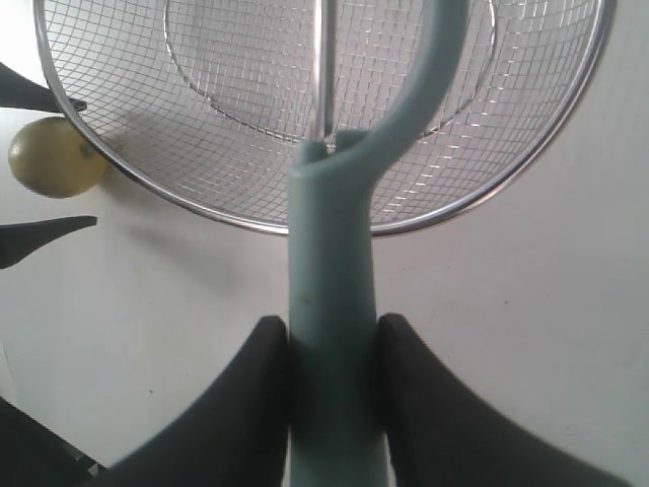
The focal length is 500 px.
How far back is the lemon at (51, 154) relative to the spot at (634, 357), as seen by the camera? approx. 10.2 cm
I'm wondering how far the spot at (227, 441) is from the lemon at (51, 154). approx. 31.9 cm
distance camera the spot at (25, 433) approx. 45.5 cm
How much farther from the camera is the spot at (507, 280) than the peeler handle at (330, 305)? approx. 15.0 cm
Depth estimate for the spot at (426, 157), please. approx. 26.3 cm
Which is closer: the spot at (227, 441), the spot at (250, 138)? the spot at (227, 441)
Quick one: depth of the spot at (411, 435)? approx. 7.7 cm
